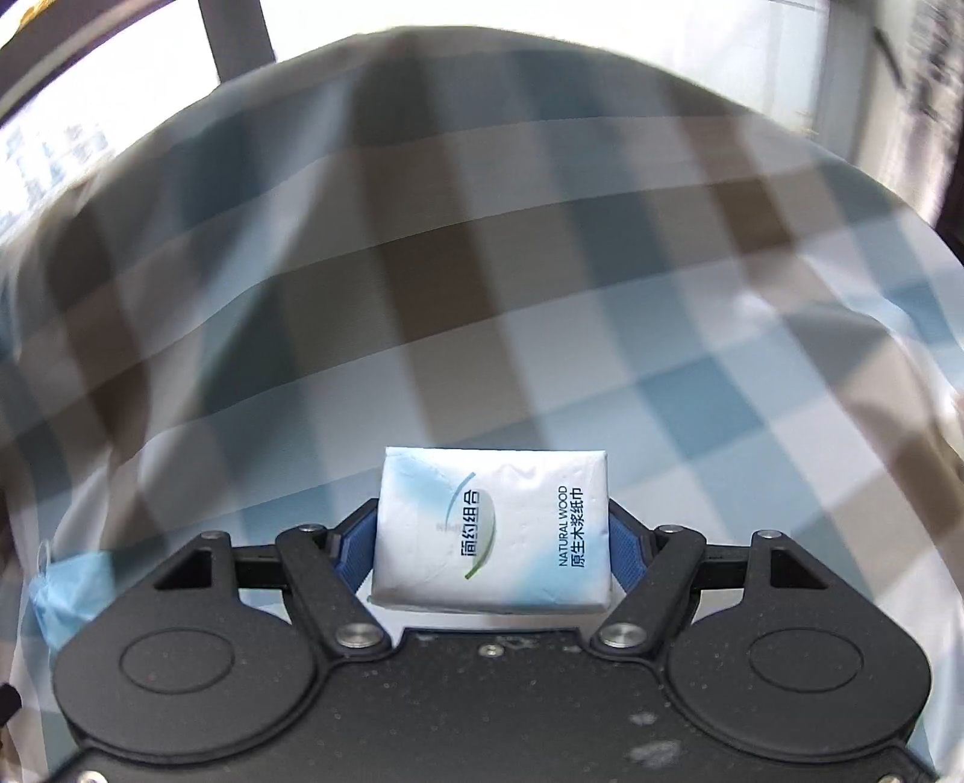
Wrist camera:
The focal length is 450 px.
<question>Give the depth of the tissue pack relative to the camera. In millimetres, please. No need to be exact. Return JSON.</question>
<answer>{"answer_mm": 123}</answer>
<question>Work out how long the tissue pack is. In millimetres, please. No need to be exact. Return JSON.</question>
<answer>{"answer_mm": 66}</answer>
